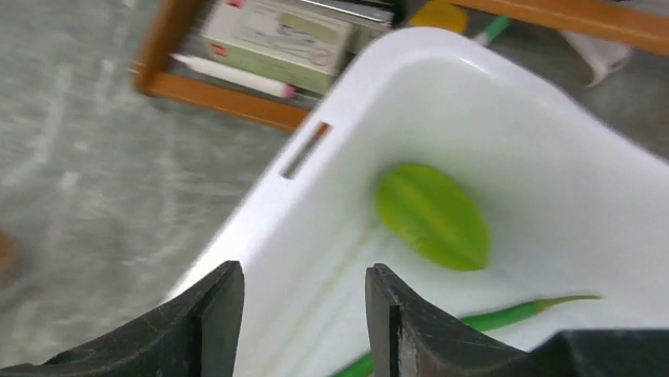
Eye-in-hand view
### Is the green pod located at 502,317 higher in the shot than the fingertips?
No.

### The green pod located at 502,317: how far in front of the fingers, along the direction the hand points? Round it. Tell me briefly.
8 centimeters more.

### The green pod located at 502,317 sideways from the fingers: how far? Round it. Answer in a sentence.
It comes to 14 centimeters to the right.

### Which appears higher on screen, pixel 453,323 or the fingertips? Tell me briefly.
The fingertips are higher in the 2D image.

